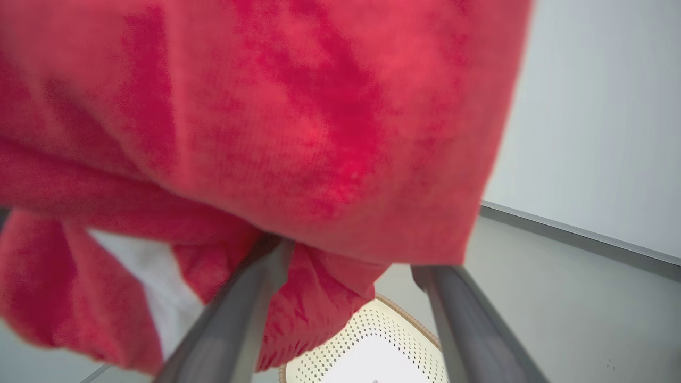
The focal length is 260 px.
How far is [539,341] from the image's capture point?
494 mm

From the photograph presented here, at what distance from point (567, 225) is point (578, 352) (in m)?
0.277

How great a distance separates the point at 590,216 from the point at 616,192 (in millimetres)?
77

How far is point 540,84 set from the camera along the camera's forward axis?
0.492m

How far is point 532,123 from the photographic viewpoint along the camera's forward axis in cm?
53.9

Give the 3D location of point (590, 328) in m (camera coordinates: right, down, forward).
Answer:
(0.492, 0.269, 0.485)

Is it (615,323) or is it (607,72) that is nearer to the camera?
(607,72)

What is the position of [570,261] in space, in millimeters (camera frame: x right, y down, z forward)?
(549, 167, 602)

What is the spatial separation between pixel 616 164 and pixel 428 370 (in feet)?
1.710

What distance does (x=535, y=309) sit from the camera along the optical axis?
0.541 metres

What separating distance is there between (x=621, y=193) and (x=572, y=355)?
1.075ft

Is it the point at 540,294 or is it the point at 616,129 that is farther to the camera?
the point at 540,294

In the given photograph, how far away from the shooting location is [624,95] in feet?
1.360

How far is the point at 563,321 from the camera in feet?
1.672

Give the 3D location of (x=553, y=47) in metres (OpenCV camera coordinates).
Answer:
(0.382, -0.258, 0.448)

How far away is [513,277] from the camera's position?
60.9 centimetres

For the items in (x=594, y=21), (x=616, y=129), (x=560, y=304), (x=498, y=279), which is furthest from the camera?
(x=498, y=279)

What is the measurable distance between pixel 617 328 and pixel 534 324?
14.6 cm

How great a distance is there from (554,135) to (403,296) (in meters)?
0.485

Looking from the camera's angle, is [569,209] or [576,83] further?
[569,209]

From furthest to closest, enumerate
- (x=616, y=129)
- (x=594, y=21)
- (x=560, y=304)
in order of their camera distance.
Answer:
1. (x=560, y=304)
2. (x=616, y=129)
3. (x=594, y=21)

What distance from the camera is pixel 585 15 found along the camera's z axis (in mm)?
396

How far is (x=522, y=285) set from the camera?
1.930 feet
